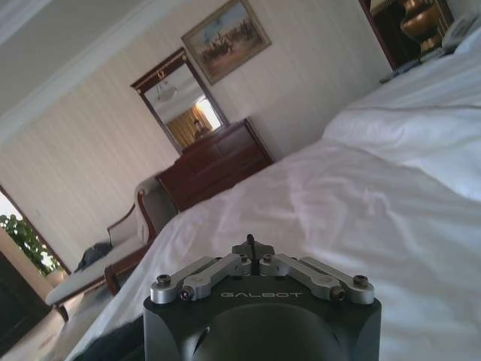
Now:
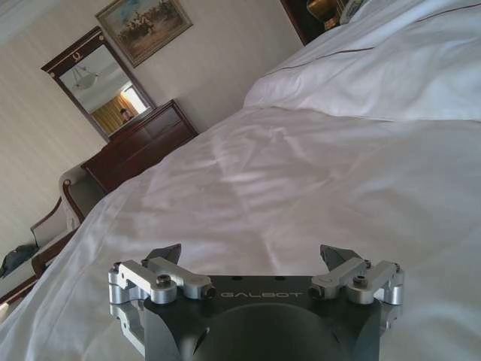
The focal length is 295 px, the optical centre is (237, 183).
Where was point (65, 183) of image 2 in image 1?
[139, 192]
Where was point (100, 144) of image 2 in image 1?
[173, 157]
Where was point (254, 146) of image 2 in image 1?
[345, 211]
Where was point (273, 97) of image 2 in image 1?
[364, 138]
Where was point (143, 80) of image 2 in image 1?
[219, 97]
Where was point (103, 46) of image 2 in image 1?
[185, 65]
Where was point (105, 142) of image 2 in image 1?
[178, 155]
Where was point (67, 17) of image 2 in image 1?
[156, 39]
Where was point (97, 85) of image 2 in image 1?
[175, 98]
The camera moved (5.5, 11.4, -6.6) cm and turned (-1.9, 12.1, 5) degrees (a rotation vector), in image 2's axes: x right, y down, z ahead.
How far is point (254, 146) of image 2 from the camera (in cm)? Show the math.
Same point in image 1: (345, 211)
Lens distortion: small
Without the rotation = (345, 211) rotated by (1.9, -12.1, -5) degrees = (280, 194)
Parallax in y = 194 − 146 = 48 px
Pixels from centre = 194 − 183 = 11 px
Depth = (focal length × move down − pixels from centre × move ahead) ÷ parallax = (295 × 11.4 − 11 × (-6.6)) ÷ 48 = (3363 − (-72.6)) ÷ 48 = 3435.6 ÷ 48 = 71.6 cm
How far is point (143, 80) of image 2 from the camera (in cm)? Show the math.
Same point in image 1: (219, 97)
Lens distortion: small
Without the rotation = (219, 97) rotated by (1.9, -12.1, -5) degrees = (146, 87)
Parallax in y = 87 − 80 = 7 px, too small to triangulate
Estimated depth ≈ 326.4 cm
